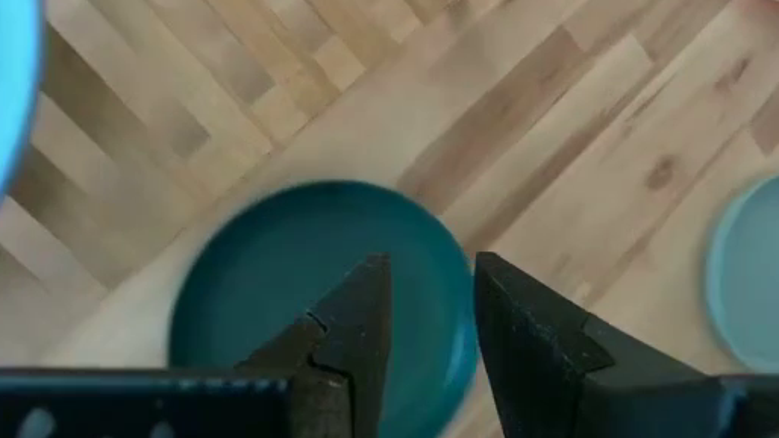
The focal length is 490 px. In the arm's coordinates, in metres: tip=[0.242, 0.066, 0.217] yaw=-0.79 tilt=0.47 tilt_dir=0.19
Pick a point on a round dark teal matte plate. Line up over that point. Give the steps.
Round dark teal matte plate: pixel (278, 258)
Spot straight below the gripper: (319, 230)
Gap right in the image ≈ -0.027 m
Gap up in the image ≈ -0.017 m
Image right, in the arm's axes = (cos(yaw), sin(yaw)) = (cos(-0.79), sin(-0.79)) = (0.704, -0.710)
Image up, in the arm's axes = (-sin(yaw), cos(yaw)) = (0.710, 0.704)
Move = gap right * image right + gap up * image up = -0.027 * (0.704, -0.710) + (-0.017) * (0.710, 0.704) = (-0.031, 0.007) m
New position = tip + move = (0.242, 0.066) + (-0.031, 0.007) = (0.211, 0.073) m
Length of the move = sqrt((-0.031)^2 + 0.007^2) = 0.032 m
Already lined up (within 0.02 m)? 0.032 >= 0.02, so no
